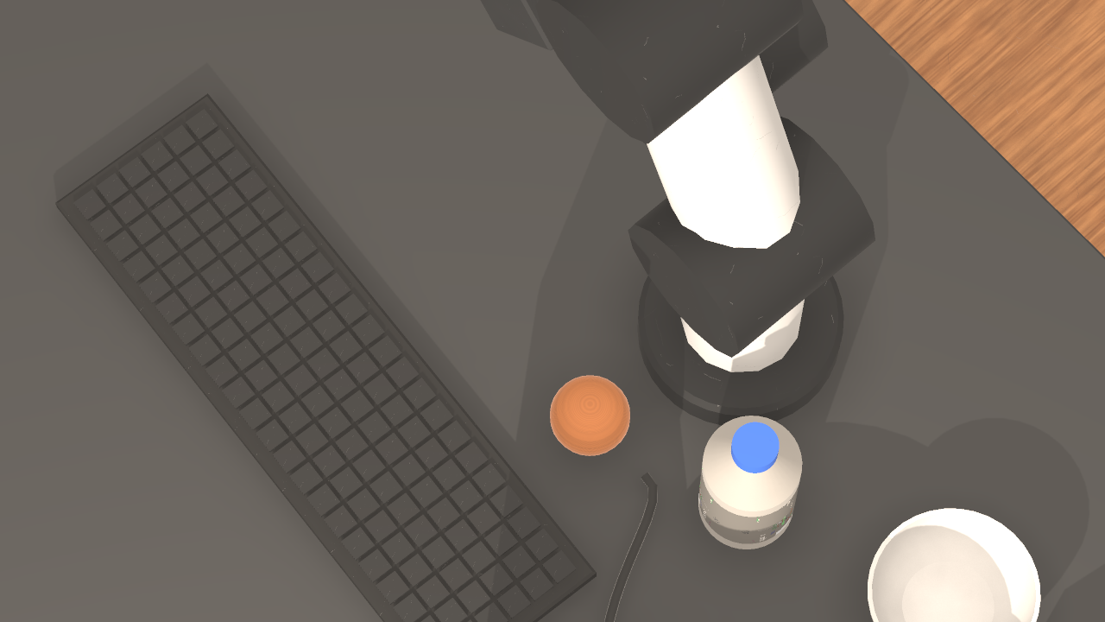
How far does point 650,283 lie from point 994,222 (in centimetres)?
24.6

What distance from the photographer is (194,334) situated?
2.38 m

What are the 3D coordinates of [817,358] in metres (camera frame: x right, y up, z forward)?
(0.177, -0.032, 2.349)

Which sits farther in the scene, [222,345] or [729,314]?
[222,345]

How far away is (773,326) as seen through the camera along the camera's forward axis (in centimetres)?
226.4

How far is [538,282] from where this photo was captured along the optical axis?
240.4 centimetres

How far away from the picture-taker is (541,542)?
2.33m

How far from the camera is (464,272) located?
2.41 m

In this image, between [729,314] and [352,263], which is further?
[352,263]

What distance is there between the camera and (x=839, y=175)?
2.17 metres

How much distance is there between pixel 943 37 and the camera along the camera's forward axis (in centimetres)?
320.0

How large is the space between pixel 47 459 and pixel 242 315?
0.16 m

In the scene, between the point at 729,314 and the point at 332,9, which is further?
the point at 332,9

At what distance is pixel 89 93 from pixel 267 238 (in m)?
0.17

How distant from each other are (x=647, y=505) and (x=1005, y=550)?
23.8cm

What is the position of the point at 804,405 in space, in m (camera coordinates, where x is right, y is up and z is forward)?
(0.169, -0.064, 2.371)

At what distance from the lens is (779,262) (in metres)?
2.16
